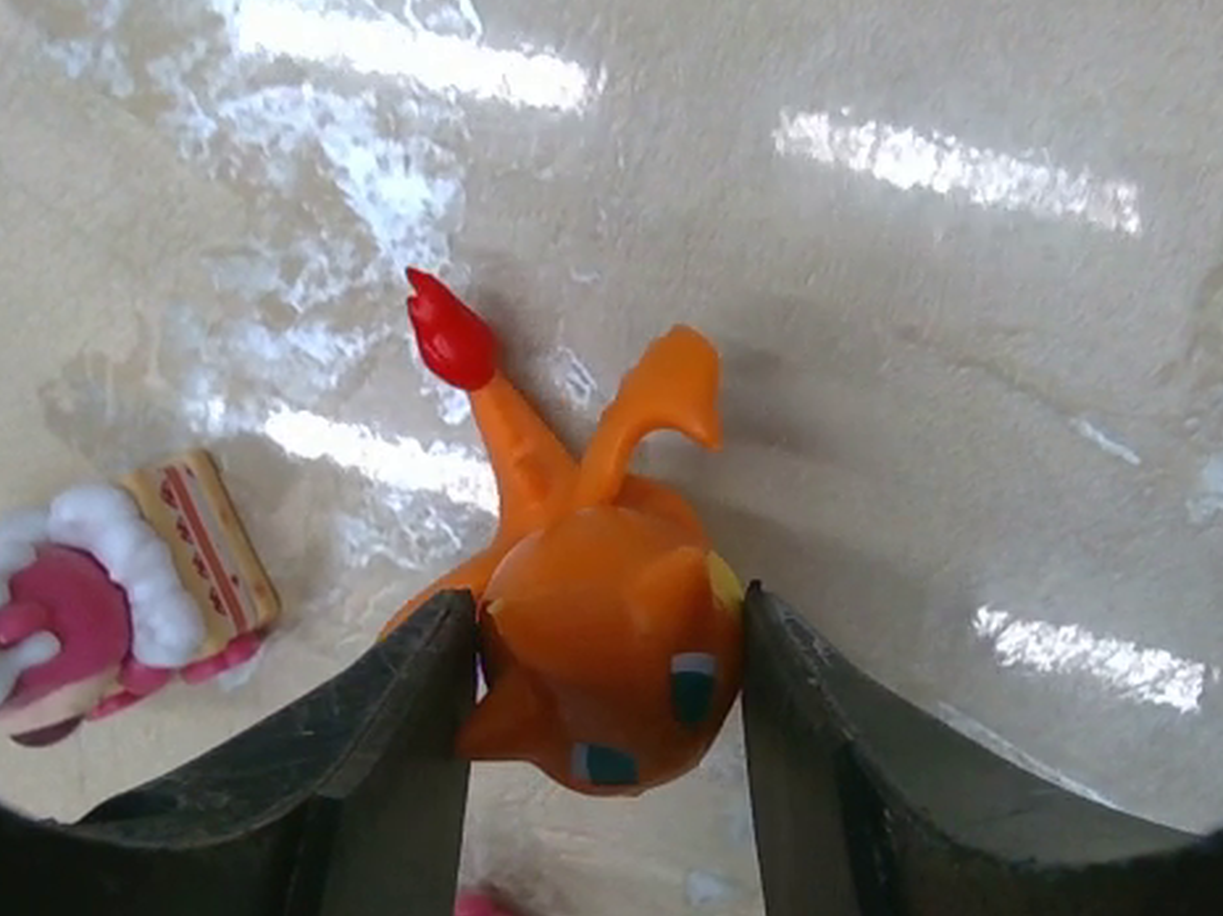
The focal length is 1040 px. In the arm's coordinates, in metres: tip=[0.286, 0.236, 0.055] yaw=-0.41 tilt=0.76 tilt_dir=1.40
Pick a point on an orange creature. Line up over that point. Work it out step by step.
Orange creature: pixel (611, 606)
Going straight down, the gripper lands at: (663, 553)
Offset right in the image ~ 0.004 m
Offset up in the image ~ 0.005 m (measured parallel to the ground, though from here the point appears below the landing spot)
Image right, in the arm's axes = (cos(yaw), sin(yaw)) = (cos(-0.41), sin(-0.41)) = (0.917, -0.399)
Image up, in the arm's axes = (-sin(yaw), cos(yaw)) = (0.399, 0.917)
Move = offset right * image right + offset up * image up = 0.004 * (0.917, -0.399) + 0.005 * (0.399, 0.917) = (0.006, 0.003) m
Goal = tip + move = (0.286, 0.236) + (0.006, 0.003) = (0.292, 0.239) m
Length of the move = sqrt(0.006**2 + 0.003**2) = 0.007 m
Lined up before moving (within 0.02 m)? 0.007 < 0.02, so yes
